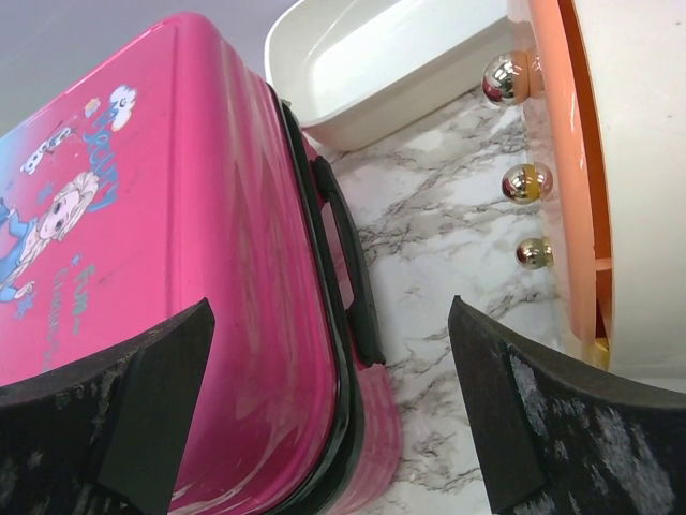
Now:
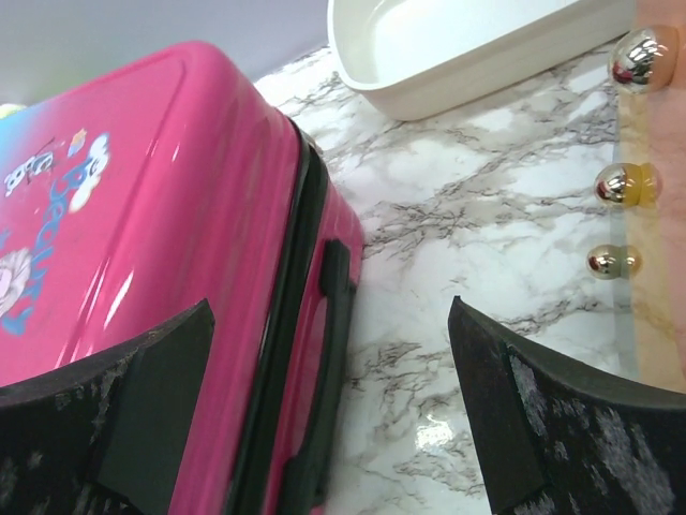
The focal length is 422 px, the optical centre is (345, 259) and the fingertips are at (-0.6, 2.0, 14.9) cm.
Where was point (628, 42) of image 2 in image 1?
[491, 65]
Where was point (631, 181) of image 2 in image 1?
[530, 179]
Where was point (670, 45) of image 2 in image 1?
[522, 66]
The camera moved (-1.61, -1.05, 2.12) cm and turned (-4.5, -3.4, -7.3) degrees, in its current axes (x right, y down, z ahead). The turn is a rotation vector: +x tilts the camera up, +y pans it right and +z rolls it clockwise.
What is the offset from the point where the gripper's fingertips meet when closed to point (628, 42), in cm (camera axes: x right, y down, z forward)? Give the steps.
In image 1: (491, 65)
Lens distortion: small
Without the rotation = (491, 65) rotated by (4.5, 3.4, 7.3) degrees = (554, 41)
Parallax in x = 554 - 628 = -74 px
Pixels from centre = 554 - 345 = 209 px
Depth = (focal length * move right - pixels from centre * move ahead) / parallax = (422 * (-1.61) - 209 * 2.12) / (-74) = (-679.42 - 443.08) / (-74) = -1122.5 / (-74) = 15.2 cm
Right of the camera: about 10.4 cm
Down from the camera: about -8.0 cm
Offset = (right, down, depth) - fingertips = (10.4, -8.0, 15.2) - (-0.6, 2.0, 14.9) = (11.0, -10.0, 0.3) cm
Between the fingers? no
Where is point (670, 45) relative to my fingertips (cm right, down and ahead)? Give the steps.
In image 1: (522, 66)
Lens distortion: small
Without the rotation = (522, 66) rotated by (4.5, 3.4, 7.3) degrees = (587, 46)
Parallax in x = 587 - 670 = -83 px
Pixels from centre = 587 - 345 = 242 px
Depth = (focal length * move right - pixels from centre * move ahead) / parallax = (422 * (-1.61) - 242 * 2.12) / (-83) = (-679.42 - 513.04) / (-83) = -1192.46 / (-83) = 14.4 cm
Right of the camera = (x - centre x) * depth / focal length = (670 - 345) * 14.4 / 422 = 11.1 cm
Down from the camera = (y - centre y) * depth / focal length = (45 - 259) * 14.4 / 422 = -7.3 cm
Offset = (right, down, depth) - fingertips = (11.1, -7.3, 14.4) - (-0.6, 2.0, 14.9) = (11.7, -9.3, -0.5) cm
Between the fingers? no
